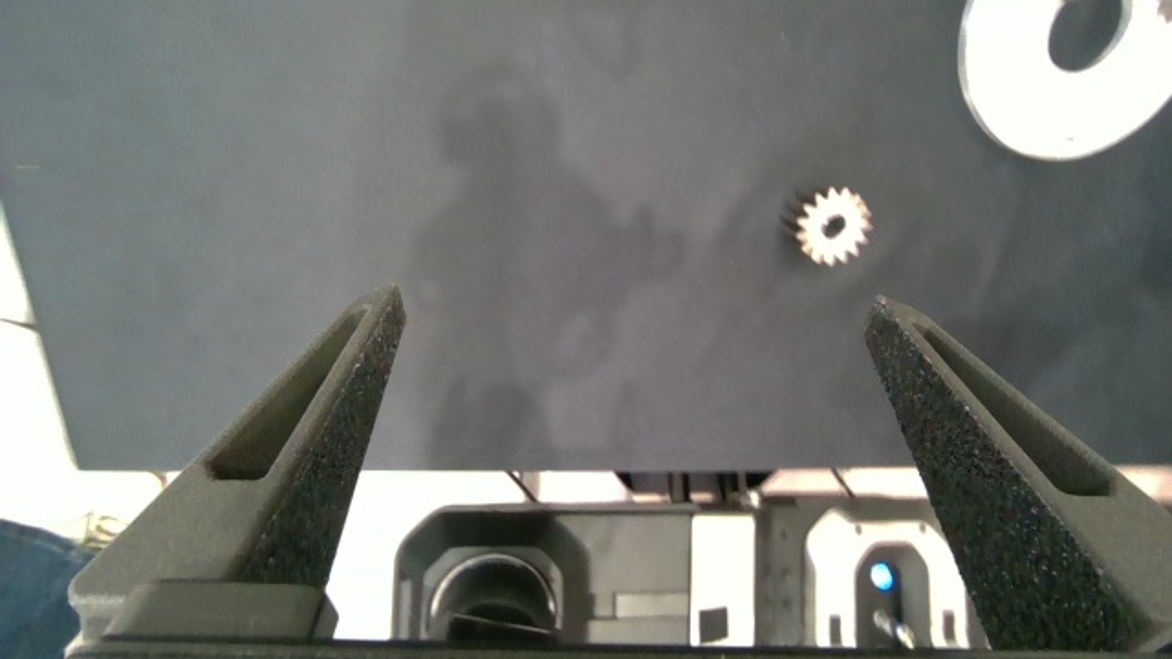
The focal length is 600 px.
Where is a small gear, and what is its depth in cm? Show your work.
Pixel: (835, 216)
Edge pixels: (804, 253), (863, 201)
Size in the image = sqrt((863 - 804)**2 + (253 - 201)**2) = 79 px
Physical size ~ 4.4 cm
Distance = focal length * physical size / size in the image = 600 * 4.4 / 79 = 33.4 cm
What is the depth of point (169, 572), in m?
0.062
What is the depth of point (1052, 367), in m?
0.410
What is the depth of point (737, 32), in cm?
31.3
